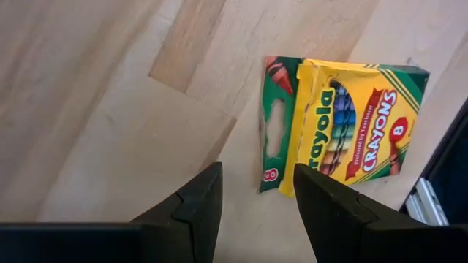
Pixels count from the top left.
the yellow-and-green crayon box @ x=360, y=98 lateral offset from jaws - right 5.6 centimeters
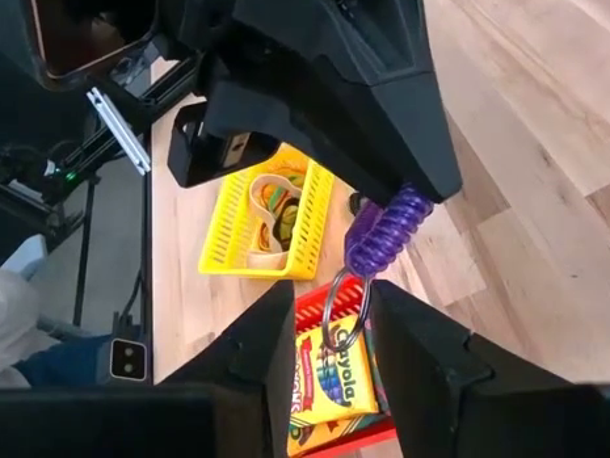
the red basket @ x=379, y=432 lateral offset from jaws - right 3.8 centimeters
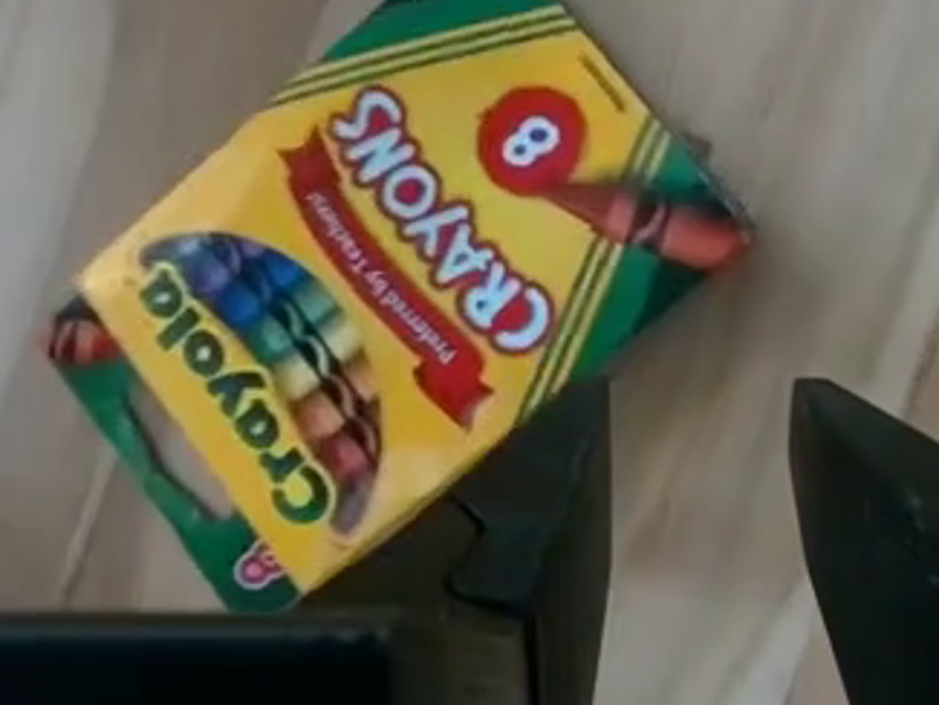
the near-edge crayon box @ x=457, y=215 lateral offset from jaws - left 3.5 centimeters
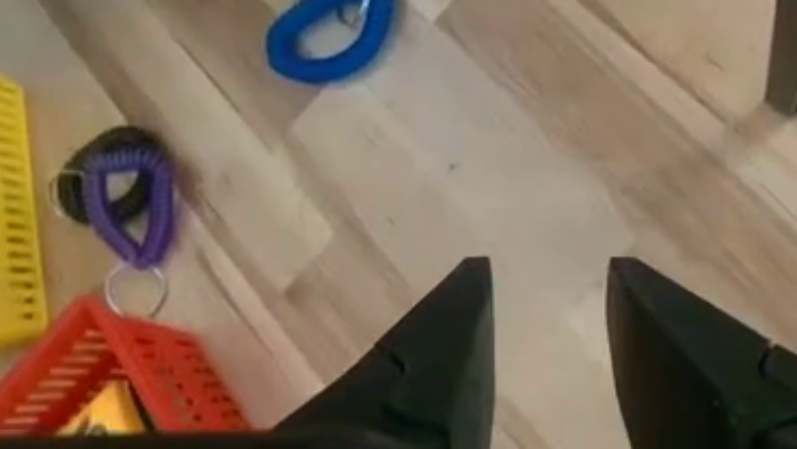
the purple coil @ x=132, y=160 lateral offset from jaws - left 16.9 centimeters
